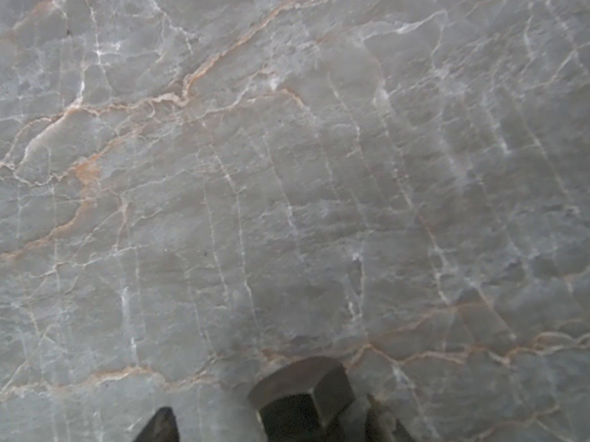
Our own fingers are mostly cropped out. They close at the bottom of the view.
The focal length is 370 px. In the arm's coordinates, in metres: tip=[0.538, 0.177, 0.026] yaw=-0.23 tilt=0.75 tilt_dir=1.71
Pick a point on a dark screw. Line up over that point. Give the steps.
Dark screw: at (301, 398)
Spot straight below the gripper: (265, 428)
Offset right in the picture ≈ 0.013 m
Offset up in the picture ≈ 0.010 m
Picture right, in the arm's axes = (cos(yaw), sin(yaw)) = (cos(-0.23), sin(-0.23)) = (0.974, -0.228)
Picture up, in the arm's axes = (-sin(yaw), cos(yaw)) = (0.228, 0.974)
Move = offset right · picture right + offset up · picture up = 0.013 · (0.974, -0.228) + 0.010 · (0.228, 0.974) = (0.015, 0.007) m
New position = tip + move = (0.538, 0.177) + (0.015, 0.007) = (0.553, 0.184) m
Distance to move = √(0.015² + 0.007²) = 0.017 m
Already lined up (within 0.02 m)? 0.017 < 0.02, so yes
